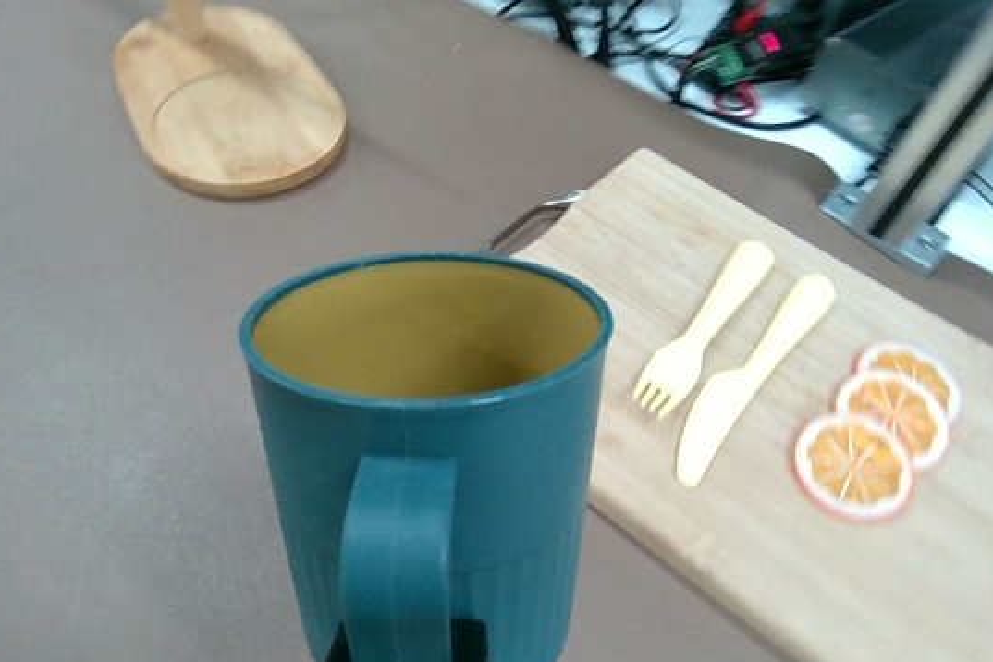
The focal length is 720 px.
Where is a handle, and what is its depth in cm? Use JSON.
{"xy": [394, 561], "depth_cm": 11.8}
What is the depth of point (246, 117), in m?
0.487
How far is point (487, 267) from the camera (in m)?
0.180
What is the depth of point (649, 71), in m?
0.580
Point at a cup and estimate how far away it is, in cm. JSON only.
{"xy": [426, 385], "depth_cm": 19.5}
